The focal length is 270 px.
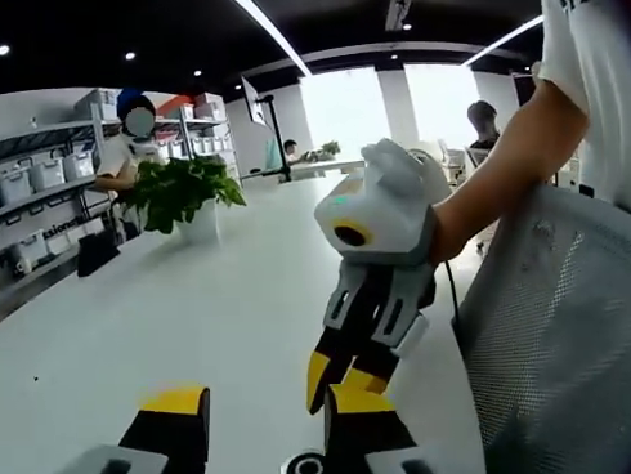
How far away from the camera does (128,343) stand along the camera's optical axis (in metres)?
0.327

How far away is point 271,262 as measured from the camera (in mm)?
561

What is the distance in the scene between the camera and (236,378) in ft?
0.844

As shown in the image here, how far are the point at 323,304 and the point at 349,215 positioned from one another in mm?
238

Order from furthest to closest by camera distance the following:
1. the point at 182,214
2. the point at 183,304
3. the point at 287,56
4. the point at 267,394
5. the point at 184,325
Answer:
the point at 287,56 → the point at 182,214 → the point at 183,304 → the point at 184,325 → the point at 267,394

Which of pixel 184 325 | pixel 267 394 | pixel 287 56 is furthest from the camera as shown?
pixel 287 56

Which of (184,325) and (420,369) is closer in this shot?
(420,369)

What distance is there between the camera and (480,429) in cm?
16.9

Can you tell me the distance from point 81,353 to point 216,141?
15.168ft

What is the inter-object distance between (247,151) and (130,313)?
5600mm

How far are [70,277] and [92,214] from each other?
2.112 meters

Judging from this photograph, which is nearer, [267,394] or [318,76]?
[267,394]

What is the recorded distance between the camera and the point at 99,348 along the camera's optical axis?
0.311 m

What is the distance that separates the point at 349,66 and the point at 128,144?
5.078 m

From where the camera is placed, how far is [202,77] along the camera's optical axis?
426.2 centimetres

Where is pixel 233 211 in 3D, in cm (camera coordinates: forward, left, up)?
(119.2, 36.7, 11.8)

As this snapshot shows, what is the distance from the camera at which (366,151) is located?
0.179 m

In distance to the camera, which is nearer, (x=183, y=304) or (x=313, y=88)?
(x=183, y=304)

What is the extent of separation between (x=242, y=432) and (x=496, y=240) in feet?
1.083

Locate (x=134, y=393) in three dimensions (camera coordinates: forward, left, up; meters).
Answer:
(0.228, 0.209, -0.182)

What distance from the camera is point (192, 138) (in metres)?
3.628

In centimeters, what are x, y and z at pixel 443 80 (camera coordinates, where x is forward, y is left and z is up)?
(465.2, -282.7, 335.5)

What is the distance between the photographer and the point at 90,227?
6.568 ft
